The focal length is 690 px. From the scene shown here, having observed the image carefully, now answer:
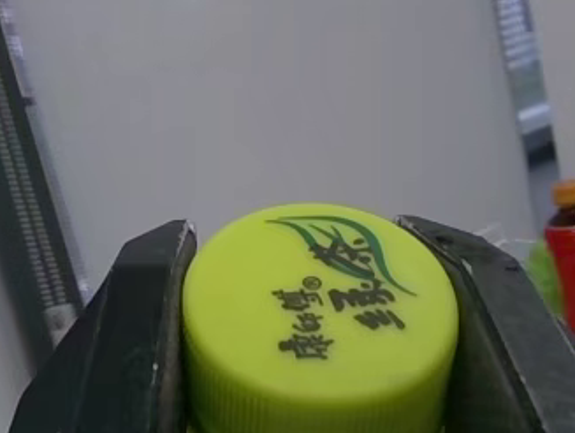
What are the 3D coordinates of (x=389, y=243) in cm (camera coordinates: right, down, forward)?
(1.2, 0.3, 8.4)

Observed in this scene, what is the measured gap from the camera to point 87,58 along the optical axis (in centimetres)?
66.0

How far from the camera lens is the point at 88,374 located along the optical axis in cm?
6.3

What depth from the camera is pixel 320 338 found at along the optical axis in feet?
0.234

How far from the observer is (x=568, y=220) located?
659mm

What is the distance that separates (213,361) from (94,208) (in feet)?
2.083

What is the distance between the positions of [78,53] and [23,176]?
13.2 cm

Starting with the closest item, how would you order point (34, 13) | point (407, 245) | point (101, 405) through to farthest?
1. point (101, 405)
2. point (407, 245)
3. point (34, 13)

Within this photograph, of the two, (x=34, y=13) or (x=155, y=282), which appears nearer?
(x=155, y=282)

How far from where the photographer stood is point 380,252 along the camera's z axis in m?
0.082

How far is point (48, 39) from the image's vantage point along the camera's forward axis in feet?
2.082

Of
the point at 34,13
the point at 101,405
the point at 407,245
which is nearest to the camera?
the point at 101,405

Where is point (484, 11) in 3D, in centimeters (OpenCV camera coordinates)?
(28.0, -29.3, 99.5)

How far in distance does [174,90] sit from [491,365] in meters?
0.684

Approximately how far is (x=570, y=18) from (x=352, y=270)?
0.983 meters

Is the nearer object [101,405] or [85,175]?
[101,405]

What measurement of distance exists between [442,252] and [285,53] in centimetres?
74.1

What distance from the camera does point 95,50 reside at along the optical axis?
66.5 cm

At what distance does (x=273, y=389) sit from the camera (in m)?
0.067

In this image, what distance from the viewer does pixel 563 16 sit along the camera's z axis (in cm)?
95.2

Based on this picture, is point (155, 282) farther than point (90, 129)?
No

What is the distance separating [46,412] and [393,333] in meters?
0.034

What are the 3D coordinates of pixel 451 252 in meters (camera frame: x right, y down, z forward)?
(0.019, 0.004, 0.083)
